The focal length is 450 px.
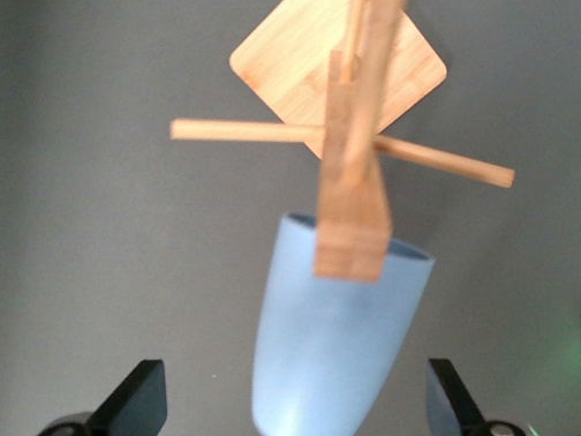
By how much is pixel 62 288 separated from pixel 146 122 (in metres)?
0.29

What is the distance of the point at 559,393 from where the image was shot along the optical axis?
25.37 inches

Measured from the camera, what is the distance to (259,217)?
546 mm

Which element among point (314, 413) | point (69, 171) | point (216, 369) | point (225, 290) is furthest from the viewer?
point (216, 369)

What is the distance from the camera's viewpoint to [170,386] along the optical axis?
0.72 metres

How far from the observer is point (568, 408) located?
658 millimetres

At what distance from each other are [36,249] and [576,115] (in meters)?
0.67

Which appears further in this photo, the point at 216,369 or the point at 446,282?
the point at 216,369

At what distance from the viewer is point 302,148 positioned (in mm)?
496

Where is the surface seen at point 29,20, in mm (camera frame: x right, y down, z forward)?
(-262, -199, 460)

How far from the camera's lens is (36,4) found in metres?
0.45

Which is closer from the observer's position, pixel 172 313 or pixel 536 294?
pixel 536 294

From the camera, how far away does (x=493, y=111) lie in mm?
453

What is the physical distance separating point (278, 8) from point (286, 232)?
29.6cm

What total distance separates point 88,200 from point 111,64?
174 millimetres

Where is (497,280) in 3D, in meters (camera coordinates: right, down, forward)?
(0.266, 0.081, 0.557)

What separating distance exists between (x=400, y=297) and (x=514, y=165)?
359 millimetres

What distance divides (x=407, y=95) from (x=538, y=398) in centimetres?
51.9

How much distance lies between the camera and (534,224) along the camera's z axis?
0.51 m

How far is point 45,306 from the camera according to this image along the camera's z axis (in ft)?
2.15

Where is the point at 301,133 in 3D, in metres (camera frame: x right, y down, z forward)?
(0.007, -0.048, 0.255)

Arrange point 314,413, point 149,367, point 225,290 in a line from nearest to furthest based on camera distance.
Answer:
point 149,367 → point 314,413 → point 225,290

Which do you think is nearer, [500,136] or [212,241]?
[500,136]
